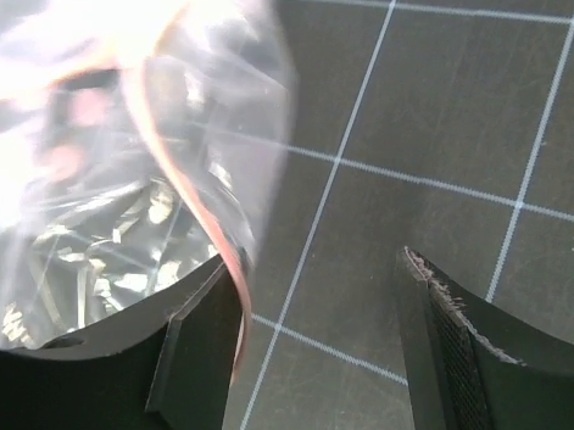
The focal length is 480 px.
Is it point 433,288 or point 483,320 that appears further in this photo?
point 433,288

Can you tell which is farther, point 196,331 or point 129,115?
point 129,115

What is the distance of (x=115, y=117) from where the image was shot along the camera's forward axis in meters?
0.360

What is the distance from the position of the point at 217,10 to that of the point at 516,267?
274mm

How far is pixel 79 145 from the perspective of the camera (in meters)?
0.361

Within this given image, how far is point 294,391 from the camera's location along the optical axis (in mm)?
277

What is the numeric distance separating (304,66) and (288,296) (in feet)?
0.501

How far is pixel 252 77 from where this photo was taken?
0.334 metres

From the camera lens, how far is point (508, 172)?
24.7 centimetres

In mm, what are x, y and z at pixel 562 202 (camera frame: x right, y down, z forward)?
(141, -6, 232)

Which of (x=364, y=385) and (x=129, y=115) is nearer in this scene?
(x=364, y=385)

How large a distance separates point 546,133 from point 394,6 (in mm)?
127

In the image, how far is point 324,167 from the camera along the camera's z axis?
0.297 m

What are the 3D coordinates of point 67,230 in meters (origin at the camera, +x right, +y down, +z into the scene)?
(-0.151, 0.011, 0.343)

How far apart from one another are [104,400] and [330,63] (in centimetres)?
28.0

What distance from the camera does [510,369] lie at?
0.062m

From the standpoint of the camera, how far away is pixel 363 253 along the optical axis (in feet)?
0.903

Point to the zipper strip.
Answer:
[222, 249]
